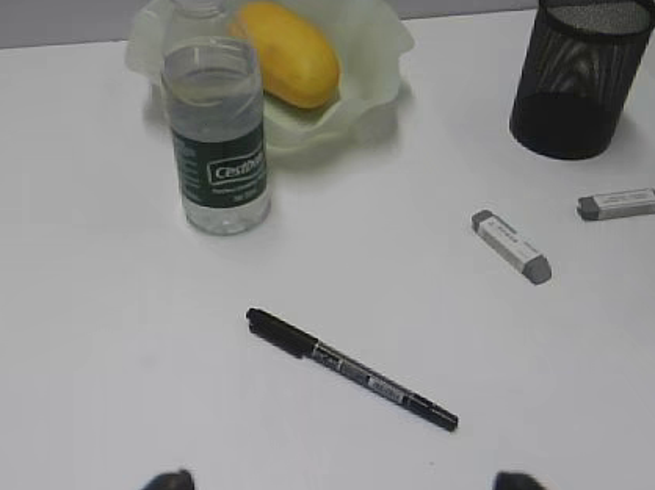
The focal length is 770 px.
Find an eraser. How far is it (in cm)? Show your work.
Location: (491, 227)
Edges: (476, 214), (548, 278)
Apparent size = √((548 - 476)² + (278 - 214)²) = 96 px
Physical size ≈ 6.5 cm
Depth = focal length · physical size / apparent size = 770 · 6.5 / 96 = 52.1 cm
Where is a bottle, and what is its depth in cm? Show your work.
Location: (213, 90)
Edges: (164, 107), (262, 97)
Apparent size = √((262 - 164)² + (107 - 97)²) = 99 px
Physical size ≈ 5.8 cm
Depth = focal length · physical size / apparent size = 770 · 5.8 / 99 = 45.1 cm
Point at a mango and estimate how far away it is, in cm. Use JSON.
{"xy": [300, 68], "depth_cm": 57.1}
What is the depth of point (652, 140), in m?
0.596
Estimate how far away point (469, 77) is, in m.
0.647
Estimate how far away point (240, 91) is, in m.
0.444
